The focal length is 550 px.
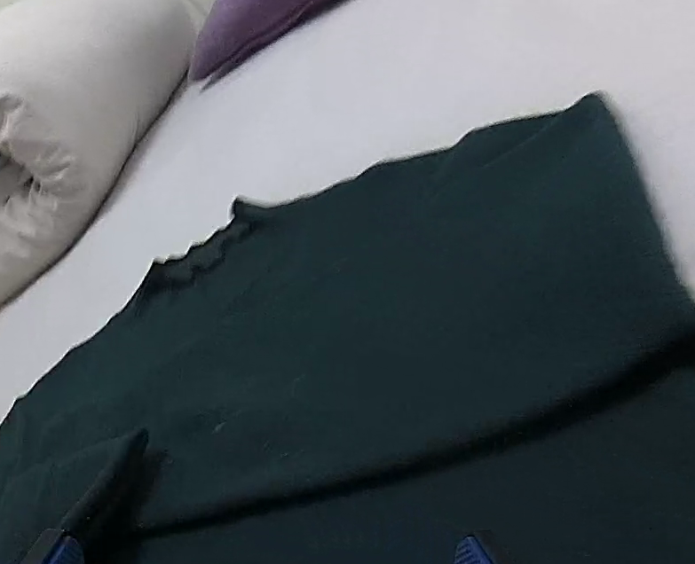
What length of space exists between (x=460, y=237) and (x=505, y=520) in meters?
0.15

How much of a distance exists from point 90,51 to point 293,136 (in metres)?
0.51

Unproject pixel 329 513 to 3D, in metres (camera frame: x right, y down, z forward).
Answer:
(-0.006, 0.092, 0.206)

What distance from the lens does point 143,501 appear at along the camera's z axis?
0.829ft

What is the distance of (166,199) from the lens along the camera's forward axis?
616 mm

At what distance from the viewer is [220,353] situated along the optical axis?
12.48 inches

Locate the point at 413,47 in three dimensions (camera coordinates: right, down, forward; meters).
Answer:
(0.073, -0.242, 0.525)

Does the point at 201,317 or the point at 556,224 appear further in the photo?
the point at 201,317

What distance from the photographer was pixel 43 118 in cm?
63.7

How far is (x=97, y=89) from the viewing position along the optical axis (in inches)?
29.76

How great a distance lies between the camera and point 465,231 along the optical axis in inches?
10.93

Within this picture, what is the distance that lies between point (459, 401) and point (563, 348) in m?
0.05

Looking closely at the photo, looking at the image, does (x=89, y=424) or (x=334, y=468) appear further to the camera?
(x=89, y=424)

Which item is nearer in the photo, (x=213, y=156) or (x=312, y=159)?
(x=312, y=159)

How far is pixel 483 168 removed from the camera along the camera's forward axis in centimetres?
31.1

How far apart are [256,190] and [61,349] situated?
26.7 centimetres

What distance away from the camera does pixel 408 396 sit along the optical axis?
0.731 ft

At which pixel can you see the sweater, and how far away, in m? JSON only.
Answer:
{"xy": [373, 443], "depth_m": 0.213}
